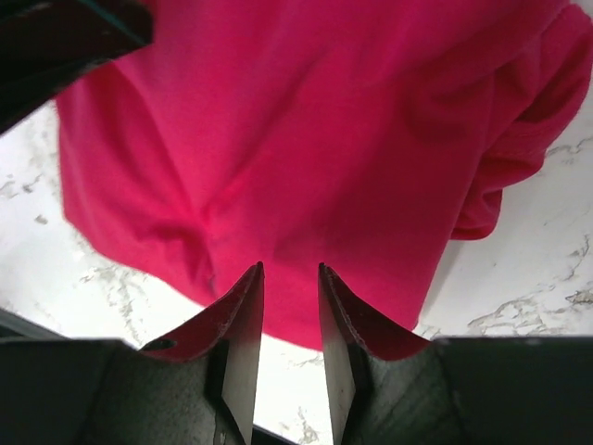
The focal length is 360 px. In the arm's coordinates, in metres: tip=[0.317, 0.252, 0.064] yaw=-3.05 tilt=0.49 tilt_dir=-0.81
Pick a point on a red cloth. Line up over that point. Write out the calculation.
Red cloth: pixel (293, 134)
Going straight down, the gripper lands at: (297, 260)
Gap right in the image ≈ -0.003 m
Gap up in the image ≈ 0.054 m
Image right, in the arm's axes = (cos(yaw), sin(yaw)) = (cos(-3.05), sin(-3.05)) = (-0.996, -0.091)
Image up, in the arm's axes = (-sin(yaw), cos(yaw)) = (0.091, -0.996)
Move = gap right * image right + gap up * image up = -0.003 * (-0.996, -0.091) + 0.054 * (0.091, -0.996) = (0.008, -0.054) m
New position = tip + move = (0.317, 0.252) + (0.008, -0.054) = (0.325, 0.198) m
Distance to move = sqrt(0.008^2 + (-0.054)^2) = 0.055 m
Lined up to begin with (within 0.02 m)? 0.055 >= 0.02, so no
